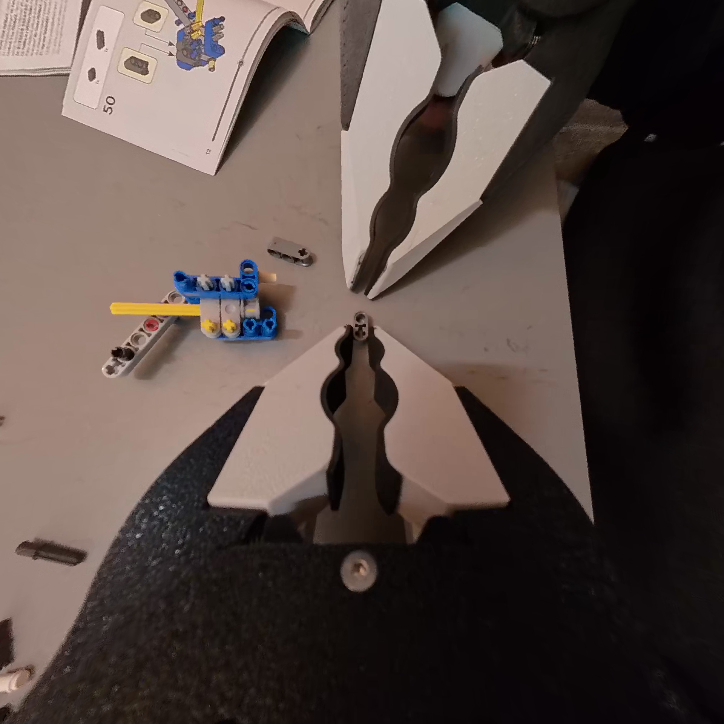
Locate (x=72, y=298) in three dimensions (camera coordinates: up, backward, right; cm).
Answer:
(3.2, -15.4, -14.7)

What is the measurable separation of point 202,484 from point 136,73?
24.1 cm

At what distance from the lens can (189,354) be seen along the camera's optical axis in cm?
15.0

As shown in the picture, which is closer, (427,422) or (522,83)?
(427,422)

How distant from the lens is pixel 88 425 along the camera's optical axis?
14.0 centimetres

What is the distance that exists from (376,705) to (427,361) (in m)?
0.127

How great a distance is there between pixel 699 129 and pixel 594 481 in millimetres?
227

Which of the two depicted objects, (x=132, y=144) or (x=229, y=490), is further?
(x=132, y=144)

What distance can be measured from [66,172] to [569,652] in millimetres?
278

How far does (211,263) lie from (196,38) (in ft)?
0.432

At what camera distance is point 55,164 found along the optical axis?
0.174 metres

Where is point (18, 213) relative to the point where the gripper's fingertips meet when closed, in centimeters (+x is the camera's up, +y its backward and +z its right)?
(6.6, -1.2, -18.7)

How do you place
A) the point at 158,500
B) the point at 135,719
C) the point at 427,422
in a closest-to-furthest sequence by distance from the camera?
the point at 135,719 < the point at 158,500 < the point at 427,422

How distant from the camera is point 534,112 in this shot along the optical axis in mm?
111

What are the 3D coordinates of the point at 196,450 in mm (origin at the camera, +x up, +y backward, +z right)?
(-22, -75, -41)

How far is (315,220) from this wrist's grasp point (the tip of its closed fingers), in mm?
73

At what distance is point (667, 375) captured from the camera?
0.479ft

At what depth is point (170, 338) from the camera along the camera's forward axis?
0.496 feet

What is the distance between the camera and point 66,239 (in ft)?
0.533

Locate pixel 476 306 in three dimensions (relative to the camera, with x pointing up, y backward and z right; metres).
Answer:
(0.030, -0.161, 0.061)

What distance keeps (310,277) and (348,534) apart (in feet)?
0.411

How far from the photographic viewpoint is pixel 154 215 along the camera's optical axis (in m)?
0.168

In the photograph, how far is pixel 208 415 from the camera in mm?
143

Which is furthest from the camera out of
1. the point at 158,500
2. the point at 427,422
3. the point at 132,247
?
the point at 132,247

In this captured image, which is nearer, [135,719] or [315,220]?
[135,719]

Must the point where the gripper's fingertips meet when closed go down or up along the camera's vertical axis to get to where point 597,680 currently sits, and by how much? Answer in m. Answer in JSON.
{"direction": "down", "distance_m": 0.056}

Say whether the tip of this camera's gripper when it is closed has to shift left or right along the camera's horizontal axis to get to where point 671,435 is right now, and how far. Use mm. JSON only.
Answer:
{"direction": "right", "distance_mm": 142}
